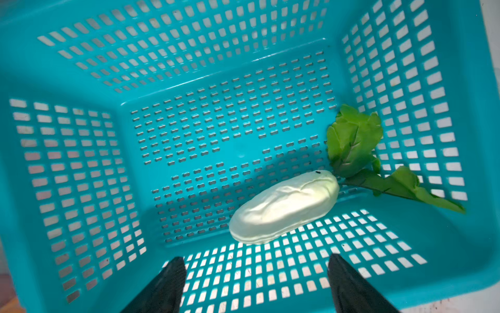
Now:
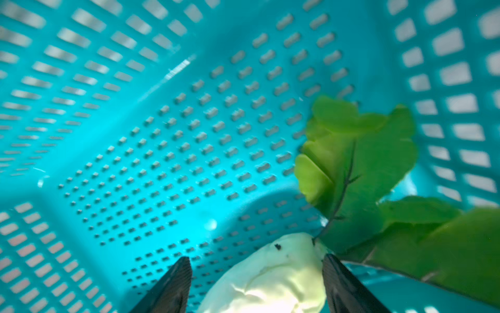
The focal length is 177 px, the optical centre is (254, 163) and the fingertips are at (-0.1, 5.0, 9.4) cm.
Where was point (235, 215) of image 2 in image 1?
[257, 150]
